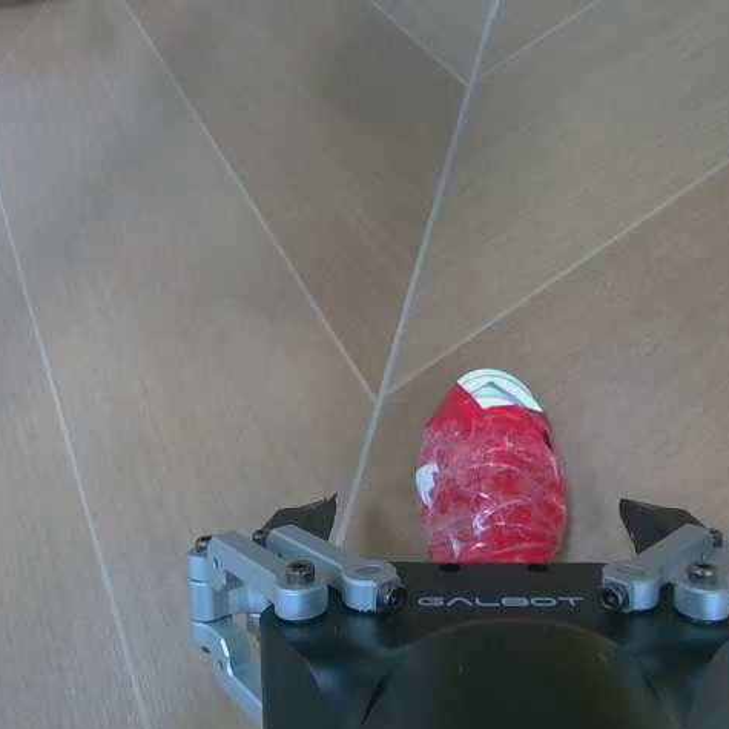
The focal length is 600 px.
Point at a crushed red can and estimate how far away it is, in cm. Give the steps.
Location: (488, 470)
Edge pixels: (418, 466), (560, 466)
Size in pixels = 560 - 418 = 142 px
True size: about 5.1 cm
Distance = focal length * true size / size in pixels = 600 * 5.1 / 142 = 21.5 cm
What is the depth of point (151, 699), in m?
0.237
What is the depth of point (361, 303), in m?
0.297
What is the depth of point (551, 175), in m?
0.302
